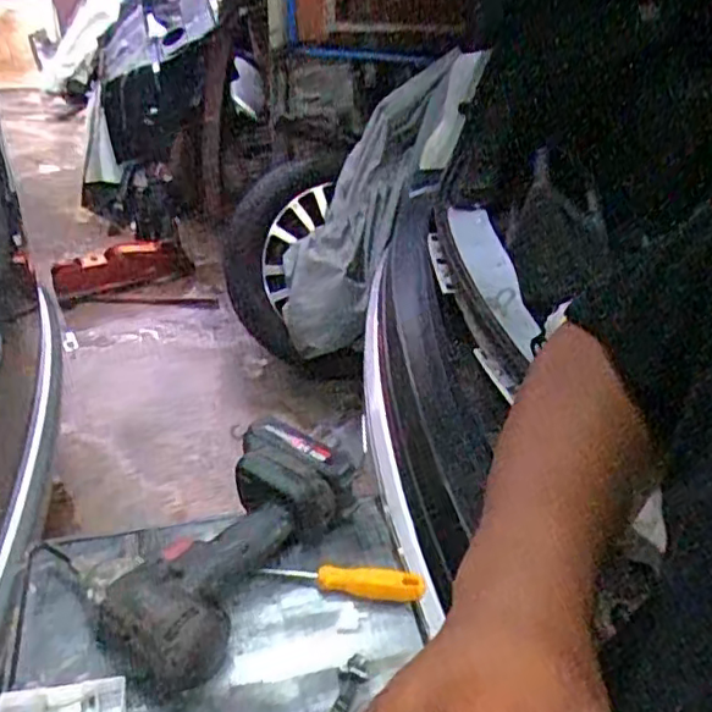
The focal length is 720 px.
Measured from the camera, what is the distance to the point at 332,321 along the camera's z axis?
6.201 ft

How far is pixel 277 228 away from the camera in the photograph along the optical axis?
200.2 cm

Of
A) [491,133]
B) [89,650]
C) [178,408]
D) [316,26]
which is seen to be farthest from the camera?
[316,26]

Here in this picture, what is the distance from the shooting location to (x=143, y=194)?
2.67m

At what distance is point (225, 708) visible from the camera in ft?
1.74

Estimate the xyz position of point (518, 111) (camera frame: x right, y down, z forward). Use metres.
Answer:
(0.402, -0.605, 1.786)

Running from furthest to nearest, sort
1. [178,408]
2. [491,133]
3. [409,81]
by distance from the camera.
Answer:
[409,81]
[178,408]
[491,133]

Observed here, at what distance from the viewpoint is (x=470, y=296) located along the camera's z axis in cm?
140.4

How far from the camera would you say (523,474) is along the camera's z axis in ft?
1.30

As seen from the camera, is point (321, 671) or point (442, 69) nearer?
point (321, 671)

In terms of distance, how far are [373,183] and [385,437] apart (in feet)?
2.88

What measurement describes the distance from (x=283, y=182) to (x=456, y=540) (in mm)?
1243

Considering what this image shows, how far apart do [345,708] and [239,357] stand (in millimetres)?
1702

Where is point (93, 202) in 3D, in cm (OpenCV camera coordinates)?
(-94.7, -55.5, 260.1)

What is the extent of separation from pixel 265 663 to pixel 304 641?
0.04m

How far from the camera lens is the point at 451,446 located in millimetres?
1443

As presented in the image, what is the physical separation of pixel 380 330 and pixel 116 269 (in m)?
1.11

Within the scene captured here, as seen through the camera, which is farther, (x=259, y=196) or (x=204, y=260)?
(x=204, y=260)

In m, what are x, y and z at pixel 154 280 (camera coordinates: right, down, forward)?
(-0.655, -0.246, 2.344)

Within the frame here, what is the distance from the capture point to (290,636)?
581mm

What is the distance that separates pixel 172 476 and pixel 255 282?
73.6 centimetres

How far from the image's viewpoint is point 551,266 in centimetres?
157.2

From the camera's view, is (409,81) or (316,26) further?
(316,26)
